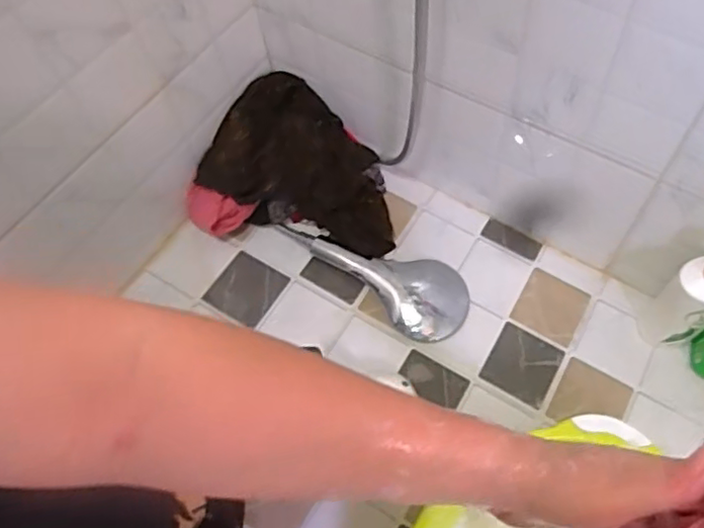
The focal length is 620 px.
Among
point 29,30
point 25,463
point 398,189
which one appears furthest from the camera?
point 398,189

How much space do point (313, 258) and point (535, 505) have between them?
0.659 metres

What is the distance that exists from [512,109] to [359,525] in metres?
0.550

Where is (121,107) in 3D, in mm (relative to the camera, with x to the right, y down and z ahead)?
(-276, -195, 792)

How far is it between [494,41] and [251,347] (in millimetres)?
488

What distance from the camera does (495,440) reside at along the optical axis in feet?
1.146

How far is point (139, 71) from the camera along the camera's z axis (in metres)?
0.789

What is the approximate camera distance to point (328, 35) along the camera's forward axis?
2.818ft

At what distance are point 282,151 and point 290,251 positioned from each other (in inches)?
6.04

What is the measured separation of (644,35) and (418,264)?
0.499 m

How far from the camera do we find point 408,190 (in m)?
1.005

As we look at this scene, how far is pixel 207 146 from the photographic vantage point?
3.156 feet

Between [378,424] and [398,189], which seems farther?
[398,189]

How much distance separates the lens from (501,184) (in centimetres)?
90.3

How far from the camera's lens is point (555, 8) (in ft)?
1.895

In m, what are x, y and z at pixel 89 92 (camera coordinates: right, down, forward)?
(-0.295, -0.200, 0.746)

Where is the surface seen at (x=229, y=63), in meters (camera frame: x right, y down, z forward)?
(-0.175, -0.297, 0.921)

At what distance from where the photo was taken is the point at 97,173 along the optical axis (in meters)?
0.805

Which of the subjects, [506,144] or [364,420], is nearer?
[364,420]

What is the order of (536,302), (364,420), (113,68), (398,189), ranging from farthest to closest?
(398,189)
(536,302)
(113,68)
(364,420)

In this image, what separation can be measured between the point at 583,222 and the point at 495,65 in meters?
0.309

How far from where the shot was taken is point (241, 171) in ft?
3.084

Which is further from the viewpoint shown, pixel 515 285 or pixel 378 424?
pixel 515 285
